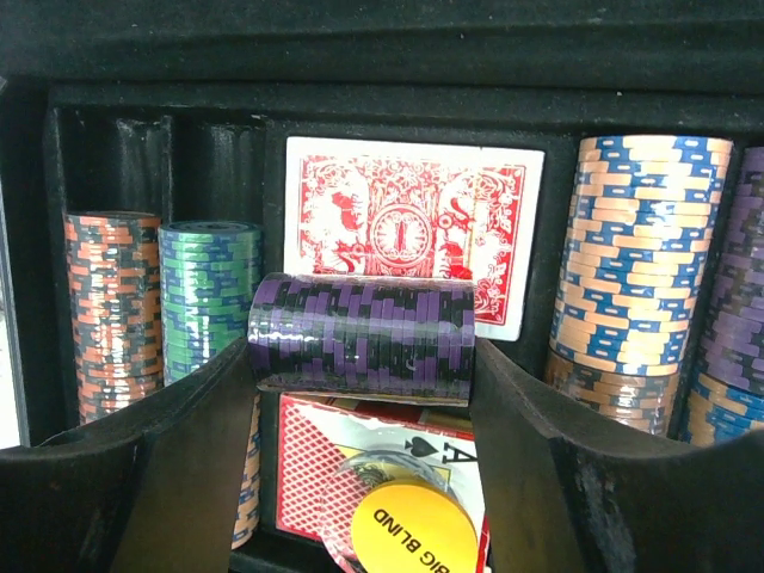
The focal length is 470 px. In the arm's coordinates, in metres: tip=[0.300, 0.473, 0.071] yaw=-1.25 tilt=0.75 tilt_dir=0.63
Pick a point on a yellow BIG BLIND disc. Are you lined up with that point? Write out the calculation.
Yellow BIG BLIND disc: at (410, 528)
Spot straight below the gripper: (367, 351)
Error right in the image ≈ 0.010 m
Error up in the image ≈ -0.072 m
Image right, in the arm's axes = (cos(yaw), sin(yaw)) = (cos(-1.25), sin(-1.25)) = (0.315, -0.949)
Image up, in the arm's axes = (-sin(yaw), cos(yaw)) = (0.949, 0.315)
Move = error right × image right + error up × image up = 0.010 × (0.315, -0.949) + (-0.072) × (0.949, 0.315) = (-0.065, -0.032) m
Goal = tip + move = (0.300, 0.473) + (-0.065, -0.032) = (0.235, 0.441) m
Distance to move = √((-0.065)² + (-0.032)²) = 0.072 m
Lined up (within 0.02 m)? 0.072 ≥ 0.02, so no
